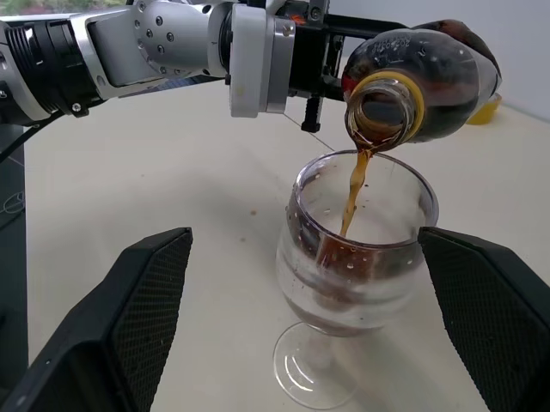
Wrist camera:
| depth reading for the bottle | 5.1 in |
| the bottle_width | 1.8 in |
